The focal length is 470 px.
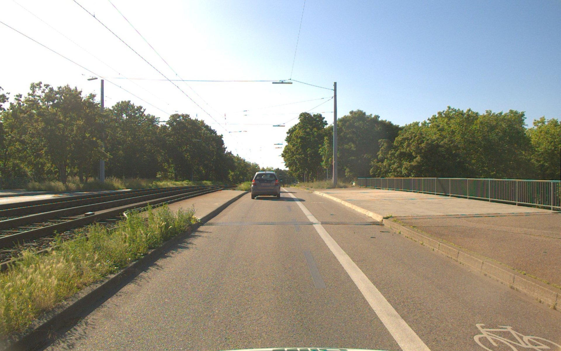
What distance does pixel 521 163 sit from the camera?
60989 mm

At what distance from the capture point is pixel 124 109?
3100 inches

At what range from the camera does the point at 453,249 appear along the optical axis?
9.02 m

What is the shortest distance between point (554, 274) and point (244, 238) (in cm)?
622

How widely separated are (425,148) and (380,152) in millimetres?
12689

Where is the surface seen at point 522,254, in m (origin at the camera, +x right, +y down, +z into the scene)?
(3.99, 1.32, 7.94)

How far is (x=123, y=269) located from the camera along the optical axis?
22.3ft

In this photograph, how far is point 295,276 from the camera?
696cm

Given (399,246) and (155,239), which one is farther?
(399,246)

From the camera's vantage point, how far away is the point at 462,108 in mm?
61910

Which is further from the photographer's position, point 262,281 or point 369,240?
point 369,240

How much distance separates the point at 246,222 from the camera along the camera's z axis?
14158mm

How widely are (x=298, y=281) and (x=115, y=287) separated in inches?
97.2

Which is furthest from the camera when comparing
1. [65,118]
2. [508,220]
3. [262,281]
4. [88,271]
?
[65,118]

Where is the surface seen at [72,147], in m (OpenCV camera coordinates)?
(-18.93, -2.11, 42.07)

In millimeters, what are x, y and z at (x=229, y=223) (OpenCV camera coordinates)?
(-1647, 1436, 13908)

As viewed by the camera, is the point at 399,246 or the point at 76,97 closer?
the point at 399,246

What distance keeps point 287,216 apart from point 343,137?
47985 millimetres

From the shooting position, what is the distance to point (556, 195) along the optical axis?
52.2 ft

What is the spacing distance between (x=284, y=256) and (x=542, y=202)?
12.4 meters

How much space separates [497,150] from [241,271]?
188 ft

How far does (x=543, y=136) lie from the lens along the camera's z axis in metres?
65.5

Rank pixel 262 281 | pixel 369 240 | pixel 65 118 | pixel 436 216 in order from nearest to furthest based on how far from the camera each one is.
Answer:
pixel 262 281 < pixel 369 240 < pixel 436 216 < pixel 65 118
